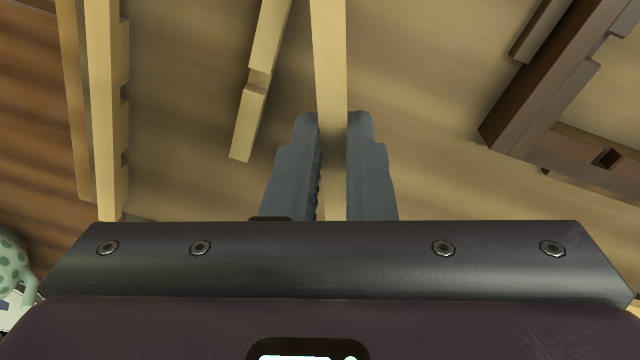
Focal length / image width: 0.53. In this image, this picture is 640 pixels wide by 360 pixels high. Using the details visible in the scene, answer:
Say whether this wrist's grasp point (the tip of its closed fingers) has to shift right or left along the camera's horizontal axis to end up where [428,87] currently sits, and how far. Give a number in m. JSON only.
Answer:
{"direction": "right", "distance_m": 0.057}

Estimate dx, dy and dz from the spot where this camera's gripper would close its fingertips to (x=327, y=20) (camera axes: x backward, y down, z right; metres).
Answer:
(0.041, -0.033, -0.004)

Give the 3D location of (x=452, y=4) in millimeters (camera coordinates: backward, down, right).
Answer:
(-179, -90, 68)

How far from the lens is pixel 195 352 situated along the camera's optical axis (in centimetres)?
5.5

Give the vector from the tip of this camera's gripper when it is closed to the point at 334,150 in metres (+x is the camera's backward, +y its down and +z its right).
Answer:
(0.010, 0.010, 0.000)

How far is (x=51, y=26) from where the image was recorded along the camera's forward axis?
0.304m

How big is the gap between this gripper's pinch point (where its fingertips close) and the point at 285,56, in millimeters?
66

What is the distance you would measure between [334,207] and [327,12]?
0.088m

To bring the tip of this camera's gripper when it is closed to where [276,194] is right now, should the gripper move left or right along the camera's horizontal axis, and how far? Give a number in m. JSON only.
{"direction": "left", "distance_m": 0.020}

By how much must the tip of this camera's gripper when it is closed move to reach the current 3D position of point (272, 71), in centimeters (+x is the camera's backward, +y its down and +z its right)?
(-3.5, -3.8, -3.3)

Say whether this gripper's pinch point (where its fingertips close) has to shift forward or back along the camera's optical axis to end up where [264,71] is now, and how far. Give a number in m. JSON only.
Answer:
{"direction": "forward", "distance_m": 0.023}

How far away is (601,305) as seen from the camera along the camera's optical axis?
0.192 feet

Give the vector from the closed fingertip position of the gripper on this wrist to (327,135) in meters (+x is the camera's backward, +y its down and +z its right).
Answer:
(0.014, 0.004, -0.004)

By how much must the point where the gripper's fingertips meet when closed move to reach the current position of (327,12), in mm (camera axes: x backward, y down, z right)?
(42, -35, -4)

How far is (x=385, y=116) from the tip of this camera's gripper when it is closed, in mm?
68

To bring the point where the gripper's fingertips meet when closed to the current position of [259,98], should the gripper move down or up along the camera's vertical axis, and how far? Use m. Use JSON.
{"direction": "up", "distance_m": 0.023}

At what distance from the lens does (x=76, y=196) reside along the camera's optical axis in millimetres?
424

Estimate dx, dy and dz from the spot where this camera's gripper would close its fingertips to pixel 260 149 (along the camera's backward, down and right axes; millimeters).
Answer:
(-77, 2, -47)
